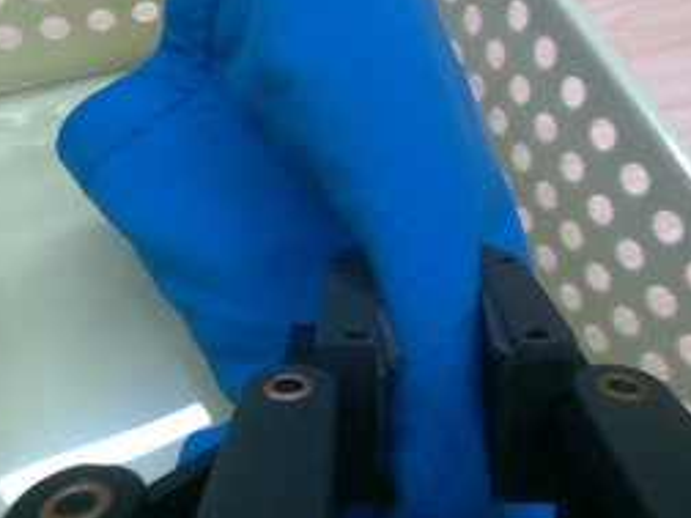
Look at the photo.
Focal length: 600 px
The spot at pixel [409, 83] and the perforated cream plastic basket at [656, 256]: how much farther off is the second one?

0.061 metres.

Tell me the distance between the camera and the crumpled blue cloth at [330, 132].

0.093 metres.

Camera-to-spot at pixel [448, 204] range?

0.092 metres.

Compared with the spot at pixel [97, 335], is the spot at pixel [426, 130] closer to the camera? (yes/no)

Yes.

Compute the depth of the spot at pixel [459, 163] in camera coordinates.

0.095 metres.

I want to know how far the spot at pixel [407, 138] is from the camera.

0.092 metres.

